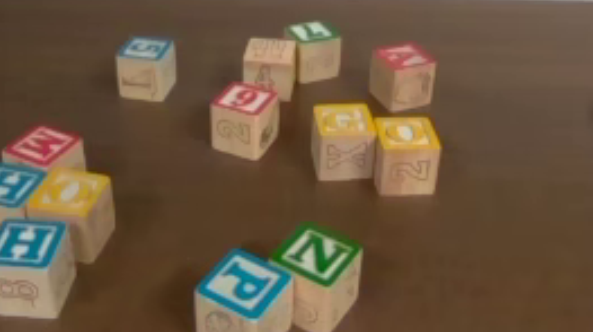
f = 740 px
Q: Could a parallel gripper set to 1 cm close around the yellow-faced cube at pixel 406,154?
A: Nope.
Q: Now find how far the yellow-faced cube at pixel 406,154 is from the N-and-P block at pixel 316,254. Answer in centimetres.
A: About 9.4 cm, straight-line.
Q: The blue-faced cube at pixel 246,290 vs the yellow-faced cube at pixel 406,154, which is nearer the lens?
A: The blue-faced cube is closest.
